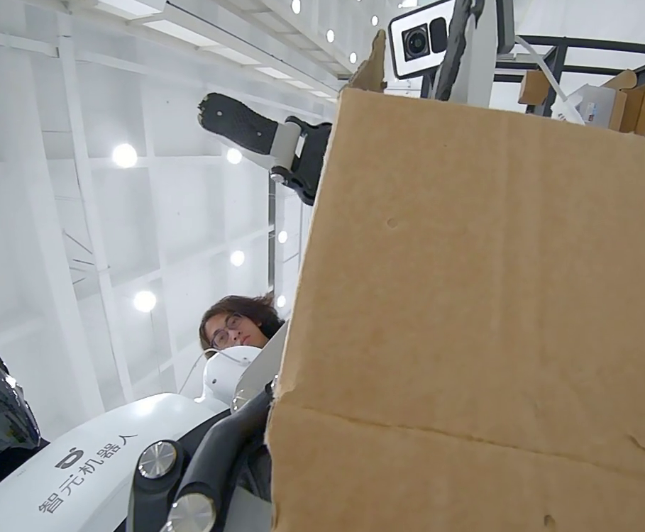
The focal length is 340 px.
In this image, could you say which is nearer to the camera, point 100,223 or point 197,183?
point 100,223

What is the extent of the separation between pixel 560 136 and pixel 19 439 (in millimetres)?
498

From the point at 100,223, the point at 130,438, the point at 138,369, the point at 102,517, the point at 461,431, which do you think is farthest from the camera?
the point at 138,369

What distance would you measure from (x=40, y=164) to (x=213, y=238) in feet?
5.528

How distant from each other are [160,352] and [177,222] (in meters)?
1.232

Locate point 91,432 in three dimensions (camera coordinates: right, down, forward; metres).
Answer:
(-0.194, 0.138, 0.279)

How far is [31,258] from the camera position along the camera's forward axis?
2169mm

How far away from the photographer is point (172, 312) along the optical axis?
3.336 metres

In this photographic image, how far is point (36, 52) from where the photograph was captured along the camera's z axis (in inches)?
83.99

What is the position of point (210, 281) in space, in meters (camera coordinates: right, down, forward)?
(-1.251, 0.167, 3.745)

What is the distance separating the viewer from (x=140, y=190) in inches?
114.63

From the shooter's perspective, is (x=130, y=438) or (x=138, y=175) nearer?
(x=130, y=438)

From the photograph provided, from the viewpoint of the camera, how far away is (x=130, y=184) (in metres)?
2.825

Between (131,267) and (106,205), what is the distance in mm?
524

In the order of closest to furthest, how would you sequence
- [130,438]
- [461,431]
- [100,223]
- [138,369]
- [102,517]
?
[461,431]
[102,517]
[130,438]
[100,223]
[138,369]

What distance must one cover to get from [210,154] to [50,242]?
1.770 m

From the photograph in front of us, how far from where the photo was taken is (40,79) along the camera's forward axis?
217.4cm

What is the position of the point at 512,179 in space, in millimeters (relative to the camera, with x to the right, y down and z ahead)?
(38, -18, 69)

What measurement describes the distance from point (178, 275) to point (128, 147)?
1190mm

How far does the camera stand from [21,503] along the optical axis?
0.219 metres

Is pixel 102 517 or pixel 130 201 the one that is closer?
pixel 102 517

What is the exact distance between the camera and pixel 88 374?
2.482 m

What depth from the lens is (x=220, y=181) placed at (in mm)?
3679
